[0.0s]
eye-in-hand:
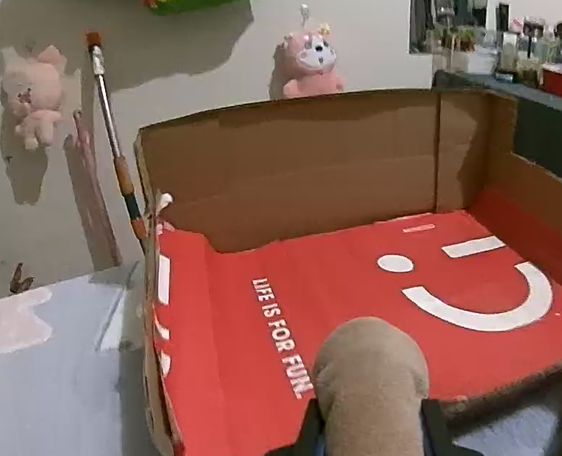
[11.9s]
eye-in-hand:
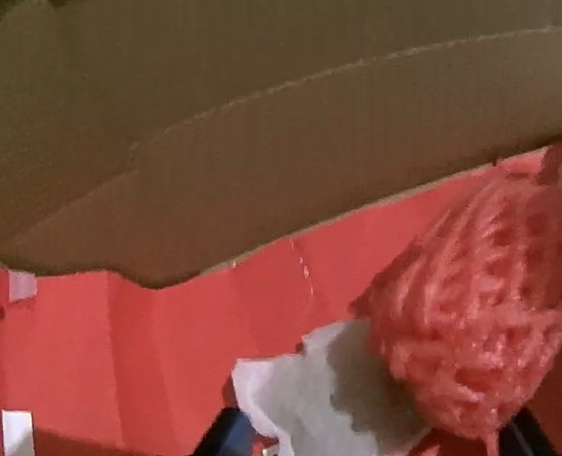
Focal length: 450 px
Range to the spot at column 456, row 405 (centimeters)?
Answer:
8.8cm
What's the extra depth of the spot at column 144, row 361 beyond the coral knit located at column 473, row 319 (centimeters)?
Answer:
6.3cm
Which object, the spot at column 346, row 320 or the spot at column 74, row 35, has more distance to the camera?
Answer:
the spot at column 346, row 320
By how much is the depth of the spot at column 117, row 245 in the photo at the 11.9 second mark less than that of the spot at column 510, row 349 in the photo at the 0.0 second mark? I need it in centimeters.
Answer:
10.6cm
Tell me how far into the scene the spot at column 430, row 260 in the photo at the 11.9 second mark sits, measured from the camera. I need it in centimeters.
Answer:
10.0cm
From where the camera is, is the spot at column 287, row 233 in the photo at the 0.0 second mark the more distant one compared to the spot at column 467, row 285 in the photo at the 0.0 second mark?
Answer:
yep
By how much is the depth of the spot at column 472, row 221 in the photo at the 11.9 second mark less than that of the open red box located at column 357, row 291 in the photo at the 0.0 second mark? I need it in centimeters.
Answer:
25.0cm
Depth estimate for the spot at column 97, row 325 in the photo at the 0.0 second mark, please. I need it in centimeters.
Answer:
35.1cm
